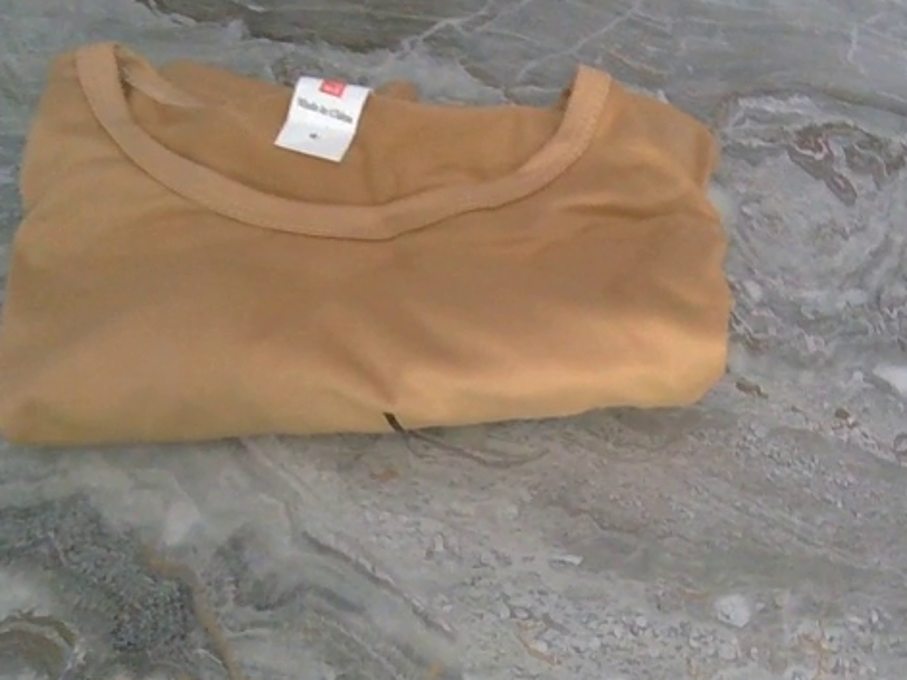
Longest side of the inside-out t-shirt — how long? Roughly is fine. 24 cm
